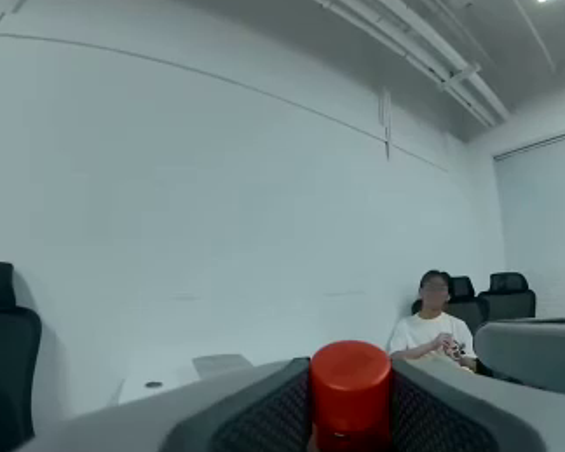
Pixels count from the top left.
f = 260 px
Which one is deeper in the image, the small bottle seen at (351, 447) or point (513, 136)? Point (513, 136)
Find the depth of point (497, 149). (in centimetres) Approximately 212.5 cm
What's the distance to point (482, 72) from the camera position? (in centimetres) Approximately 216.6 cm
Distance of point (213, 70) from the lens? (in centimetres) Approximately 130.7 cm
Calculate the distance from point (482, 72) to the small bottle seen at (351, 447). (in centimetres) Approximately 351.3 cm
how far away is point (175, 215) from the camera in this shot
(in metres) Approximately 1.138 m
